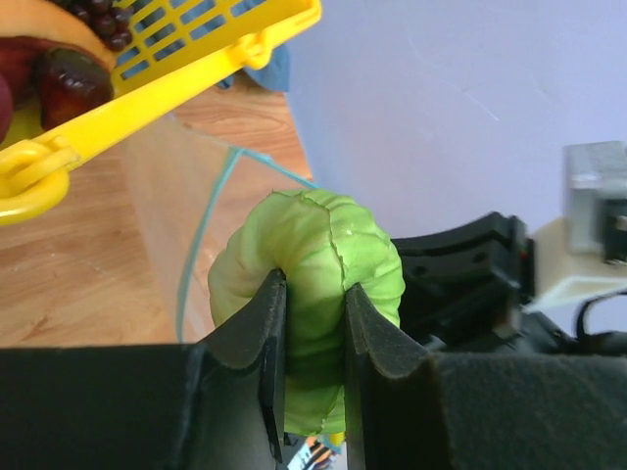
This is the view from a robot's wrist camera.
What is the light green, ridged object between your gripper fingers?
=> It looks like a toy vegetable or fruit, light green and leafy like a cabbage or lettuce.
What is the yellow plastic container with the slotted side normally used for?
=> It is normally used for holding and carrying items.
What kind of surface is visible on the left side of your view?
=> A wooden surface
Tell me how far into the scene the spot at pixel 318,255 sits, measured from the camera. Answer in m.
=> 0.128 m
